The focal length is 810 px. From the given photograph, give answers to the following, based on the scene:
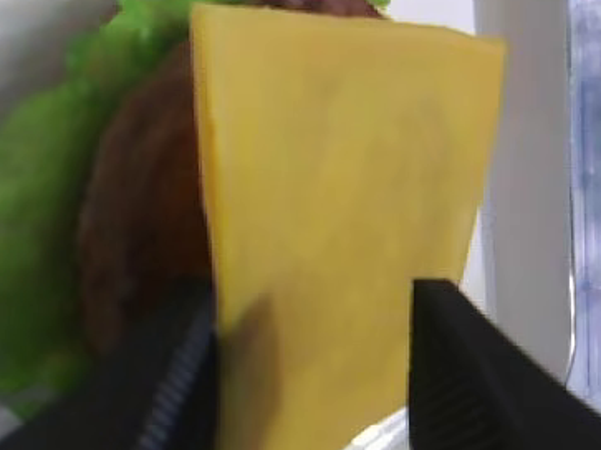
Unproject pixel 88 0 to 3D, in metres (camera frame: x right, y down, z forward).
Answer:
(-0.043, -0.045, 0.161)

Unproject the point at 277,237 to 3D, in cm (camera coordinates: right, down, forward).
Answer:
(-0.4, 0.2, 13.1)

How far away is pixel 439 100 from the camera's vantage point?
16.6 cm

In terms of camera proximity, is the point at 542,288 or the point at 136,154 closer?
the point at 136,154

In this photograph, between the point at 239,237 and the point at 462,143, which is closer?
the point at 239,237

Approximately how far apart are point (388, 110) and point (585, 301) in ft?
0.66

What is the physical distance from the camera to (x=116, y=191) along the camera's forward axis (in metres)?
0.14

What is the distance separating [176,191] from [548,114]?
14.4 centimetres

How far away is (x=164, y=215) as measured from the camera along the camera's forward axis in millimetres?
132

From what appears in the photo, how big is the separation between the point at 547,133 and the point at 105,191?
15.1 centimetres

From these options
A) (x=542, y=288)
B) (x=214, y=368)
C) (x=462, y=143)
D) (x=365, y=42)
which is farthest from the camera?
(x=542, y=288)

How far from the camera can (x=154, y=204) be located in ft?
0.43

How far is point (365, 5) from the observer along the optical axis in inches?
6.01

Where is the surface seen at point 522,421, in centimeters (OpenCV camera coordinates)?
(2.1, 1.9, 8.0)

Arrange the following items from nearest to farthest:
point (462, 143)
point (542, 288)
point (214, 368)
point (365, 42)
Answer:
1. point (214, 368)
2. point (365, 42)
3. point (462, 143)
4. point (542, 288)

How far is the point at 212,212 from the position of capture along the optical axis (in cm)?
11.9

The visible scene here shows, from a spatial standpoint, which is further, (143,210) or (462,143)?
(462,143)

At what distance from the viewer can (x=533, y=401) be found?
0.08 metres

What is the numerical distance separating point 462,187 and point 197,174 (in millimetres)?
71

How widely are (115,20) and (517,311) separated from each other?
0.18 meters

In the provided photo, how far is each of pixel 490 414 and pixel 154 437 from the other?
3.3cm

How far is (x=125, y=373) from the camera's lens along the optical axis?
90 mm

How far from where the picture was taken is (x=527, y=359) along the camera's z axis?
0.309 feet
